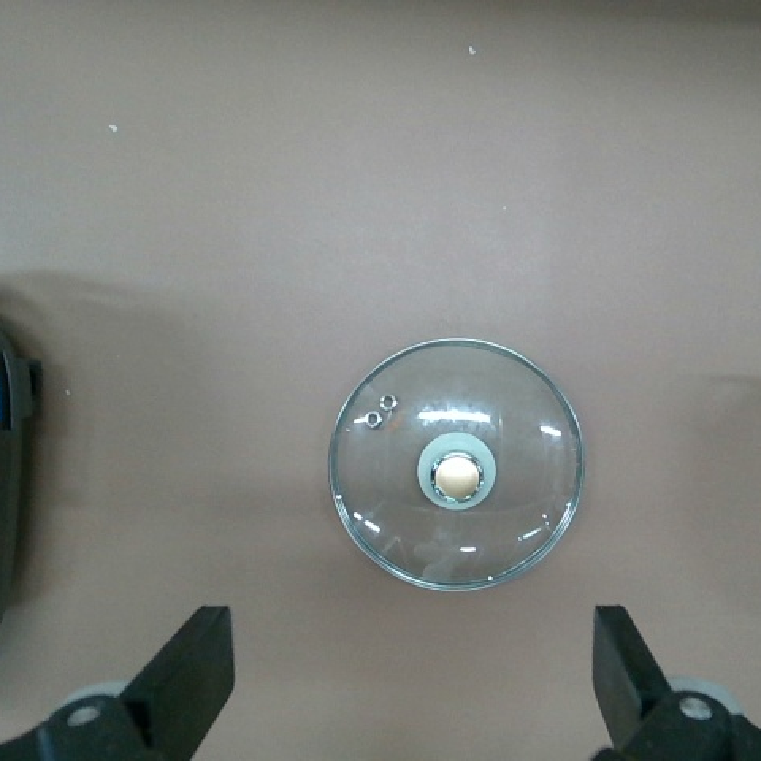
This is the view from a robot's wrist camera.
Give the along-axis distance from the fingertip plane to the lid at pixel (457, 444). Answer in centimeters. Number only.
41.0
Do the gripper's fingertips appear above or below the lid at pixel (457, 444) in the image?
below
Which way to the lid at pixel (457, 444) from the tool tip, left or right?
right
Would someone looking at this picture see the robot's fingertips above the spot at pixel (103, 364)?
no
